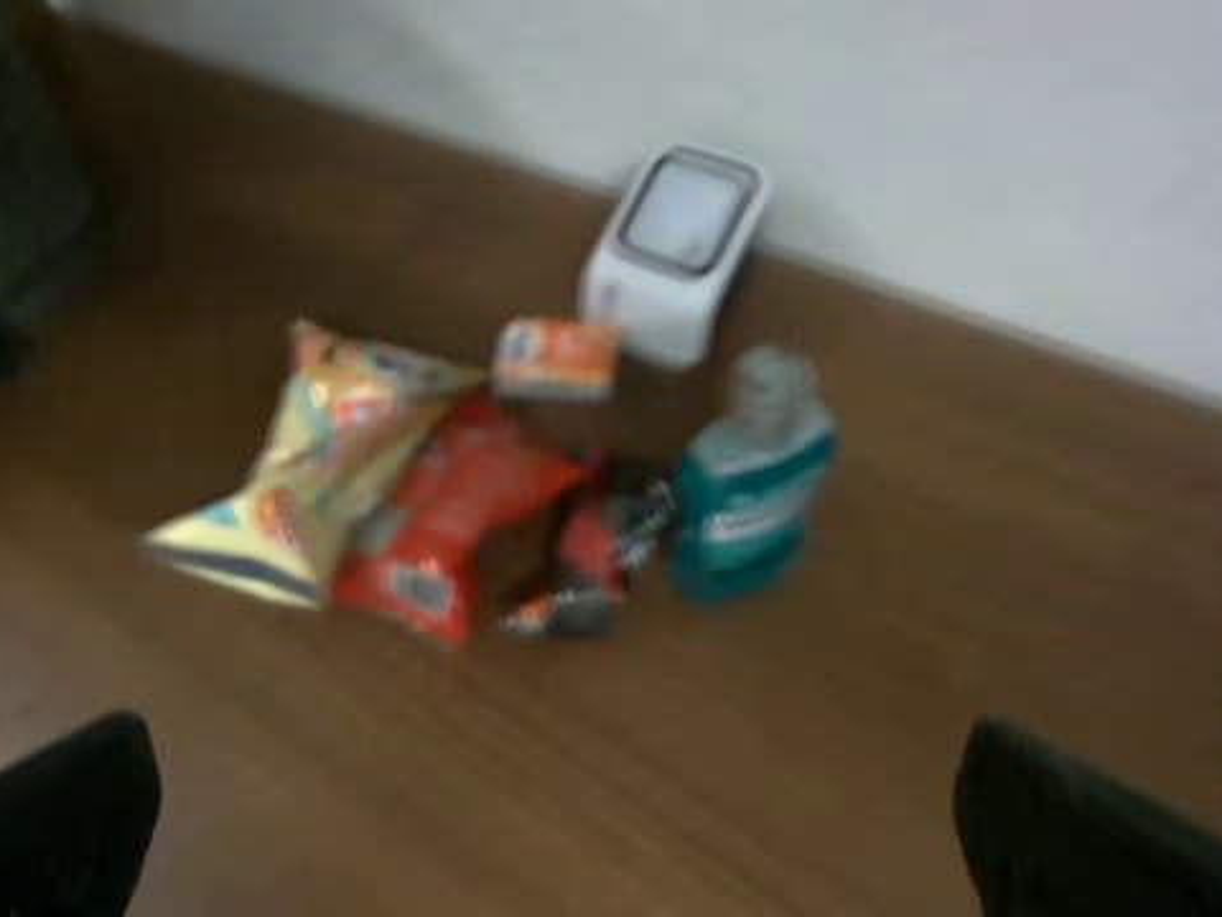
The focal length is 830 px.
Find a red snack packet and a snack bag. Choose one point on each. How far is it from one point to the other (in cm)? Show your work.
Red snack packet: pixel (484, 475), depth ~ 47.7 cm
Snack bag: pixel (370, 393), depth ~ 51.1 cm
Offset across the image ~ 8.9 cm
Depth offset = 51.1 - 47.7 = 3.4 cm
Total distance = sqrt(offset across the image**2 + depth offset**2) = sqrt(8.9**2 + 3.4**2) = 9.5 cm
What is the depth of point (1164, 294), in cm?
50.0
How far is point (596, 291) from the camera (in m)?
0.561
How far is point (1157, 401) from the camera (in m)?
0.529
